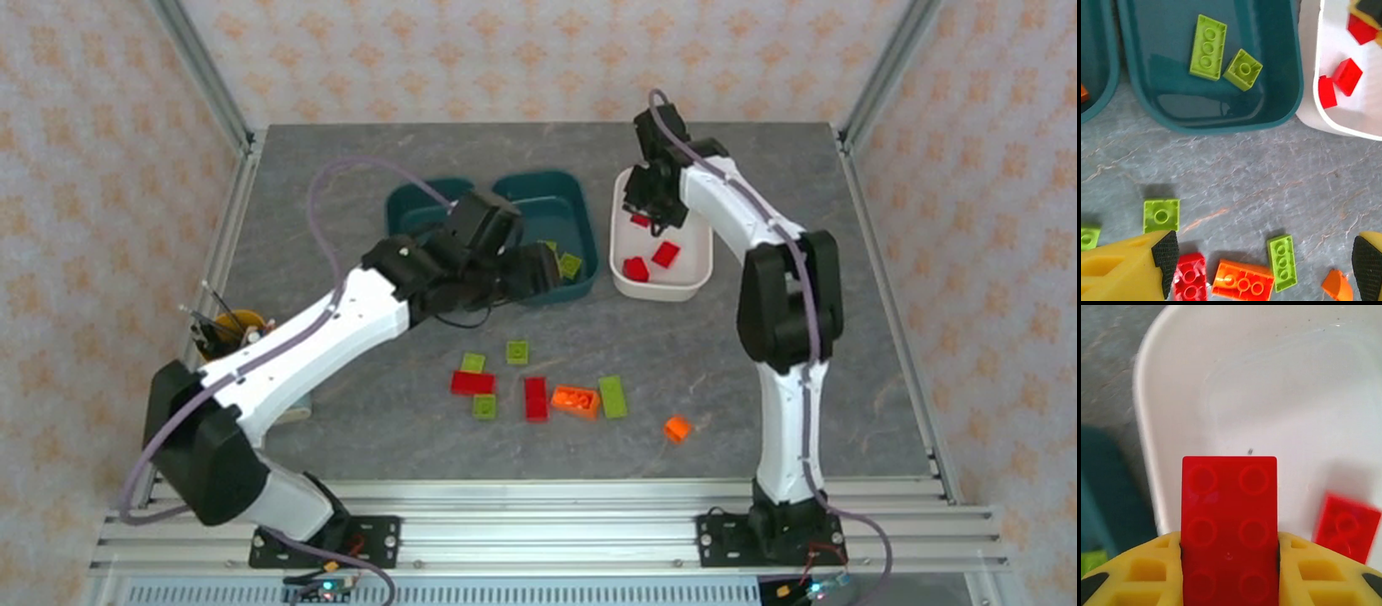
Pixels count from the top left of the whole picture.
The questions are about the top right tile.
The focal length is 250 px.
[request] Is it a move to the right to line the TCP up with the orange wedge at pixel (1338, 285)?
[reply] Yes
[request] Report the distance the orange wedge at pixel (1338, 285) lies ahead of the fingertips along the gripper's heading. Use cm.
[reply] 15 cm
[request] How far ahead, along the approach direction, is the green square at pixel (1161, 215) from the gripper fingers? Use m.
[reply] 0.11 m
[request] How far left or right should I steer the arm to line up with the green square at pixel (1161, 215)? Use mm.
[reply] Left: 99 mm
